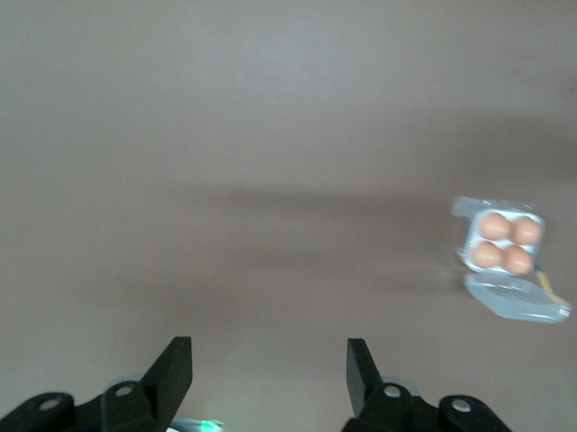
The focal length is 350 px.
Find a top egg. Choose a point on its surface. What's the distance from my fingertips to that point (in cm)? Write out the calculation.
Where the fingertips would meet: pixel (269, 351), depth ≈ 16.4 cm
Top egg: pixel (493, 225), depth ≈ 50.4 cm
Forward = object depth - fingertip depth = 50.4 - 16.4 = 34.0 cm
Right of the fingertips ≈ 30.4 cm
Down from the fingertips ≈ -5.4 cm
Distance = √(forward² + right² + down²) = √(34.0² + 30.4² + (-5.4)²) = 45.9 cm
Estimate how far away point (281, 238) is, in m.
0.543
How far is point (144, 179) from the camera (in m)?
0.513
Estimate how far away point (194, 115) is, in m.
0.489
